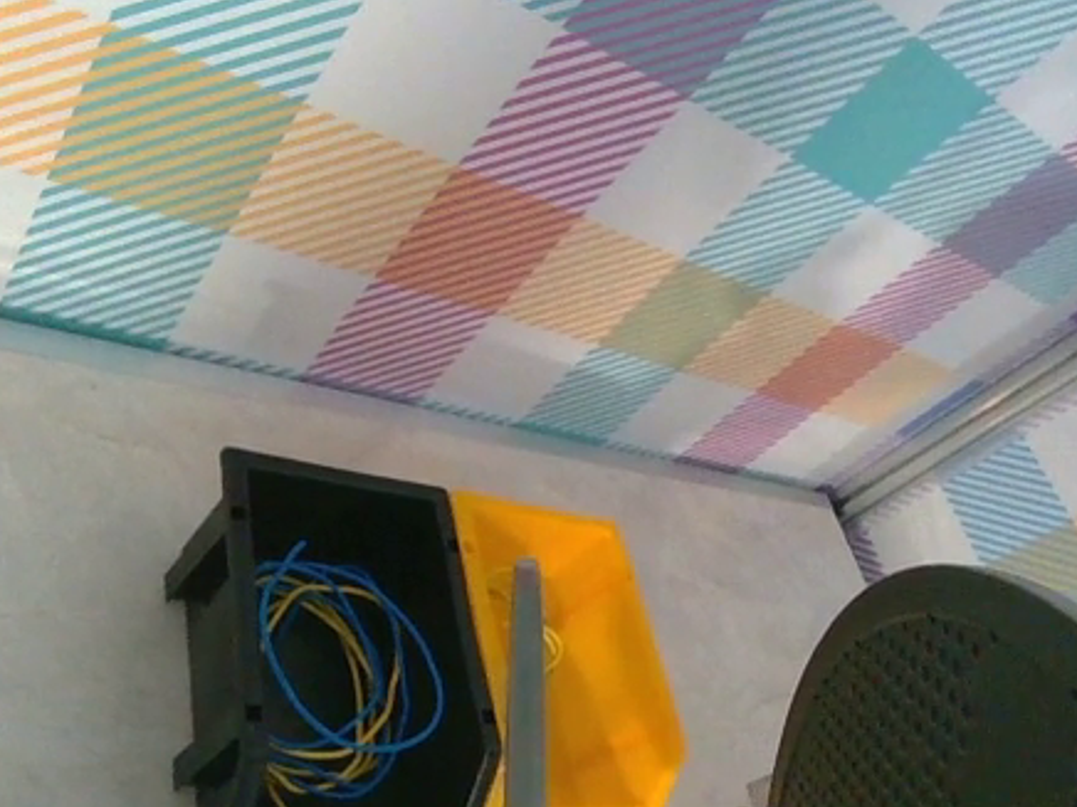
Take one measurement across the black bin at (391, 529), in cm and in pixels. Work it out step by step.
True size ≈ 12.7 cm
Edges: (191, 679), (469, 624)
Apparent size = √((469 - 191)² + (679 - 624)²) = 283 px
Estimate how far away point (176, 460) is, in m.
0.50
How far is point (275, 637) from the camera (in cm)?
47.6
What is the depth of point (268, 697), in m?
0.46
